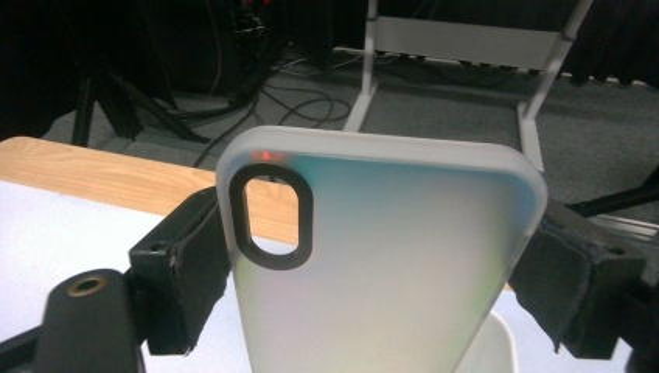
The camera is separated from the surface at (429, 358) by 4 in.
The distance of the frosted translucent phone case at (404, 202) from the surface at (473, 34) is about 61 in.
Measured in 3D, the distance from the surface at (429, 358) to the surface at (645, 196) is 51 in.
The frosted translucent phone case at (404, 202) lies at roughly 3 in from the camera.
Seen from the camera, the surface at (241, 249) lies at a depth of 3 in.
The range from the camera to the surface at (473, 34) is 54 in.
